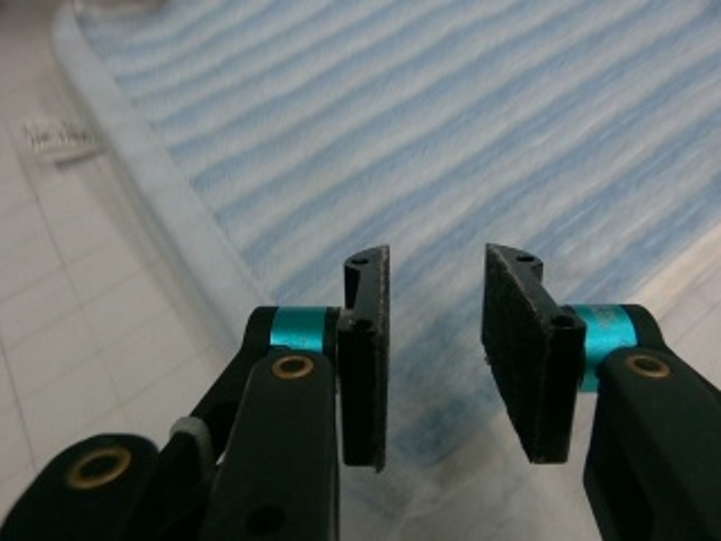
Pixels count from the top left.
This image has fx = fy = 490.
[request] Order the surface at (57, 217) and the surface at (93, 355) by distance to the camera: which is closest?
[reply] the surface at (93, 355)
[request] The surface at (674, 497) closer than the surface at (233, 235)? Write 1 for yes and 0 for no.
[reply] 1
[request] Distance of the surface at (654, 71) from the lens? Roughly is fine.
[reply] 17 centimeters
